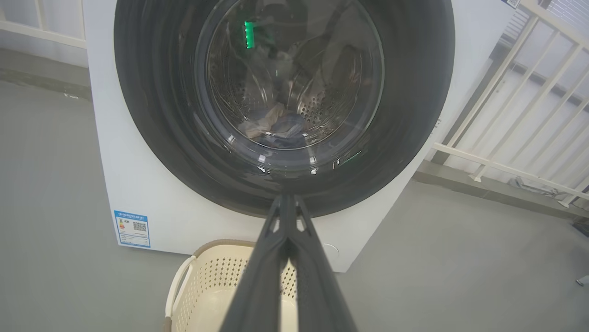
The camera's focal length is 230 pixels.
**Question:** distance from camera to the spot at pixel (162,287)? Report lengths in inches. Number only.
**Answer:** 18.0

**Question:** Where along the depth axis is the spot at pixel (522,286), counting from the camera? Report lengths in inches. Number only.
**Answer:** 29.5

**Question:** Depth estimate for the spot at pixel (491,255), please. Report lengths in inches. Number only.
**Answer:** 33.2

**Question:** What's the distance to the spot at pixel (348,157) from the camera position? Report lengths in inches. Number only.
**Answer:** 15.7

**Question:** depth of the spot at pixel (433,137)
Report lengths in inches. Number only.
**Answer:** 15.6

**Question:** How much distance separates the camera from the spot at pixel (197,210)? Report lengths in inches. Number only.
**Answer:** 17.5

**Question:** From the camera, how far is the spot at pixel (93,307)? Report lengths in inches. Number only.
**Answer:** 15.2

